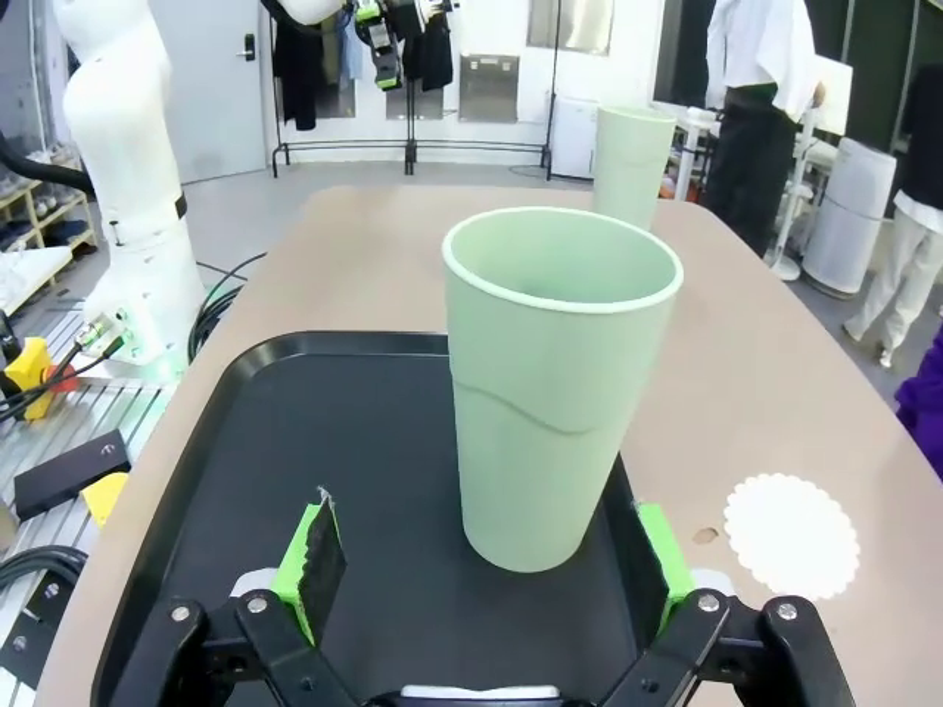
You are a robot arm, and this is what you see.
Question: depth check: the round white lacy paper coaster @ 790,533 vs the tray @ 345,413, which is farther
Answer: My answer is the tray.

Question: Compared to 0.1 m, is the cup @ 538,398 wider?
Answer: No

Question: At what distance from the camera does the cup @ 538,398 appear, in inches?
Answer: It's roughly 6.9 in from the lens.

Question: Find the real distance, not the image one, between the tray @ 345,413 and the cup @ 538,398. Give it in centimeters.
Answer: It's about 19.9 cm.

